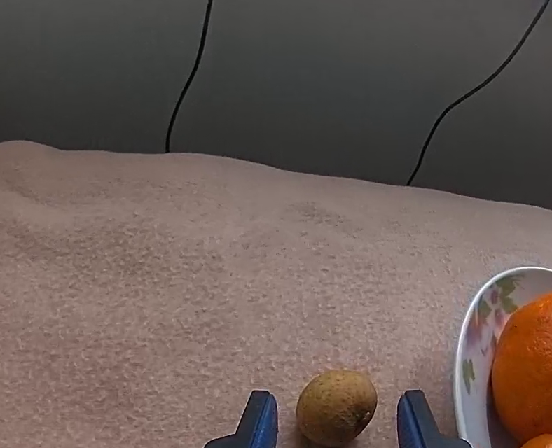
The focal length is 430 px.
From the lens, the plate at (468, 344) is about 5.7 in away.
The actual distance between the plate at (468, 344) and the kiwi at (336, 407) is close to 2.3 in.
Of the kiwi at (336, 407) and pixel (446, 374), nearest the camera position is the kiwi at (336, 407).
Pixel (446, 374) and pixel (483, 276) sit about 3.2 in from each other.
